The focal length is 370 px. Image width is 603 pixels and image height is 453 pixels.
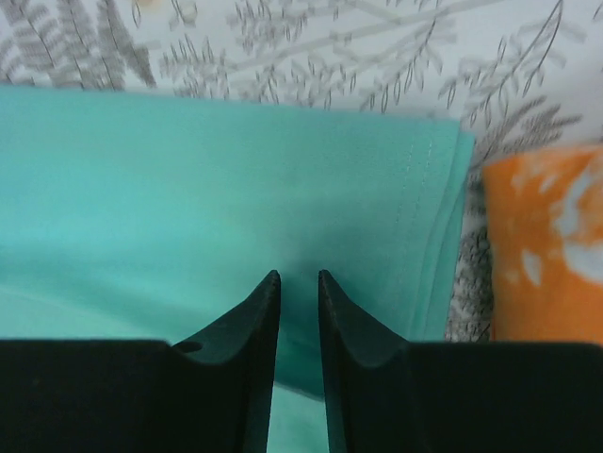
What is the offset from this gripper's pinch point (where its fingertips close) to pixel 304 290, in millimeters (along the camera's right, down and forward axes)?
(3, 5, 4)

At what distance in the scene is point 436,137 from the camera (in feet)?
0.416

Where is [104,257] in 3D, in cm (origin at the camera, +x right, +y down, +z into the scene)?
(-9.0, 1.2, 16.6)

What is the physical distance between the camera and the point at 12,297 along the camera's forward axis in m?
0.179

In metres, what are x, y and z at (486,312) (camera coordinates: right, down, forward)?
(0.077, 0.034, 0.152)

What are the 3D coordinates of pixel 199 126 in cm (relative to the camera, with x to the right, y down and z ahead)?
(-4.2, -4.2, 14.9)

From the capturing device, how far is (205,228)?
0.155 meters

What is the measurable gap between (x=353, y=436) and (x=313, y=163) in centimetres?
9.7

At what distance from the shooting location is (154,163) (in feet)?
0.512

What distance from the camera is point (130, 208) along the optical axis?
6.34 inches

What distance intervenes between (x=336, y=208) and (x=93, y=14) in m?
0.126

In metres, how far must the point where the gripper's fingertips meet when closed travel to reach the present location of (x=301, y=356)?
0.038

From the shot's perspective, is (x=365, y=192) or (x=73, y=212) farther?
(x=73, y=212)

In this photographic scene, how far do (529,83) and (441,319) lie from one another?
92 mm

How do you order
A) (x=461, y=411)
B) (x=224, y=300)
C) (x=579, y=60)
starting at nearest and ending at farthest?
(x=461, y=411) → (x=579, y=60) → (x=224, y=300)

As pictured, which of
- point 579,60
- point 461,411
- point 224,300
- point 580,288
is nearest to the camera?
point 461,411

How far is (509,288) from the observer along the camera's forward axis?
11.5cm

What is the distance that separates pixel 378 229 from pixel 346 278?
2.4 centimetres

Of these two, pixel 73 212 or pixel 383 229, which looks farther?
pixel 73 212

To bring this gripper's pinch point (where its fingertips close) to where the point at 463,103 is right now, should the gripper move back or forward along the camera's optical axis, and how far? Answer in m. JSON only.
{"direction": "back", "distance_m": 0.018}

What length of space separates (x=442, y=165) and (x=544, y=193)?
0.037 metres

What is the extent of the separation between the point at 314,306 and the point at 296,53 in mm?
99

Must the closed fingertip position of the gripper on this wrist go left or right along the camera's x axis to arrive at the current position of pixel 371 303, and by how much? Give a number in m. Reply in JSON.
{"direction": "right", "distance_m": 0.029}

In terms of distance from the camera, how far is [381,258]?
14.1 centimetres

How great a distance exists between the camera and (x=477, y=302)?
15.2cm

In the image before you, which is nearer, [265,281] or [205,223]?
[265,281]

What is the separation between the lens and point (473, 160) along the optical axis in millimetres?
136
